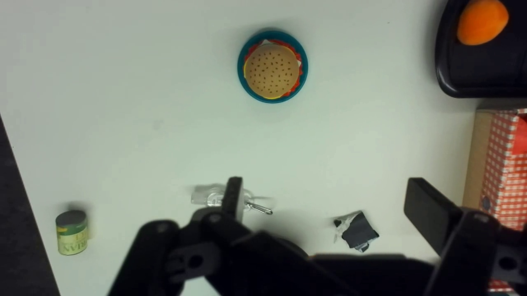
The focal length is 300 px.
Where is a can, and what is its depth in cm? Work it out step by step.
Position in the image: (73, 233)
Edge pixels: (71, 210), (74, 254)
Span in pixels = sqrt((74 - 71)^2 + (254 - 210)^2) = 44 px
Real span: about 7.5 cm
Depth = focal length * real span / span in pixels = 300 * 7.5 / 44 = 51.1 cm
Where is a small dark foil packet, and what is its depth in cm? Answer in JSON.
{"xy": [360, 232], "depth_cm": 51.9}
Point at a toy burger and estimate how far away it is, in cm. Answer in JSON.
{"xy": [271, 70], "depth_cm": 36.2}
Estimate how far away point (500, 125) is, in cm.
37.7
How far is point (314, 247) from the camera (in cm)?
54.6
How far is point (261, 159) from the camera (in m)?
0.483
